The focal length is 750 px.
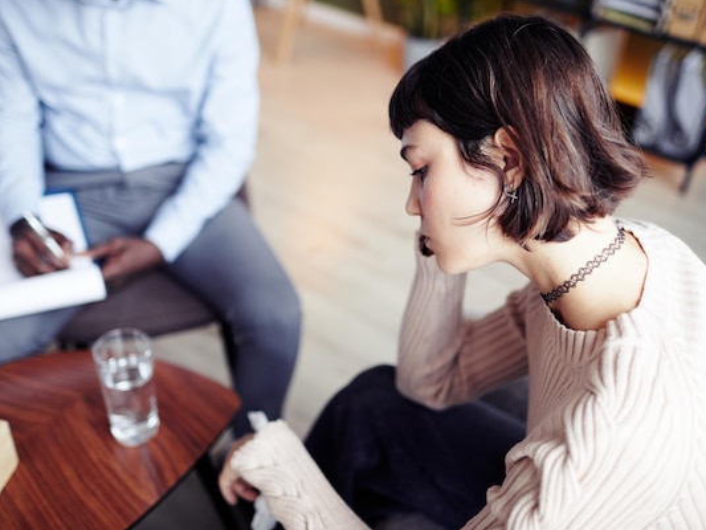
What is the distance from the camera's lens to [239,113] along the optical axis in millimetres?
1624

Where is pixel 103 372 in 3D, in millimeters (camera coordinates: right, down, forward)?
(-375, 163, 1122)

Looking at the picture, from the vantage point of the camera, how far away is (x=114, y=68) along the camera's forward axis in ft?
4.97

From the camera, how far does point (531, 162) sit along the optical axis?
801mm

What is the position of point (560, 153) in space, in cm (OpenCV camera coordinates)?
(22, -12, 80)

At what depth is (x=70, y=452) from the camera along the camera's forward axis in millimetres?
1106

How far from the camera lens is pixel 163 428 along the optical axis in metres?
1.16

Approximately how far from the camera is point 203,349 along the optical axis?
201 centimetres

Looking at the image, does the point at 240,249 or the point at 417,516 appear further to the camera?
the point at 240,249

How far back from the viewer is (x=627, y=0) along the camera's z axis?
9.24 feet

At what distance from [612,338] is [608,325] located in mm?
26

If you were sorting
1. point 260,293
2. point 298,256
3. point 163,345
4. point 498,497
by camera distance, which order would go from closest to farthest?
point 498,497, point 260,293, point 163,345, point 298,256

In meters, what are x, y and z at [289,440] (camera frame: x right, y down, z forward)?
(-0.09, 0.25, 1.05)

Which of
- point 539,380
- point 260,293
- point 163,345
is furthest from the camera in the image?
point 163,345

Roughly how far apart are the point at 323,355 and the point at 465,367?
86 cm

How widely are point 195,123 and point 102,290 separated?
50 cm

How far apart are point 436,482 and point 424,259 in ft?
1.12

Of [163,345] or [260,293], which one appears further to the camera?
[163,345]

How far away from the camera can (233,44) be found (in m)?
1.56

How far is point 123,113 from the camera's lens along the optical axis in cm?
157

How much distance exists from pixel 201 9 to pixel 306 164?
1394 millimetres

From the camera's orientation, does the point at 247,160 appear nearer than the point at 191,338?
Yes

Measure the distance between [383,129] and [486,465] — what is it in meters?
2.25
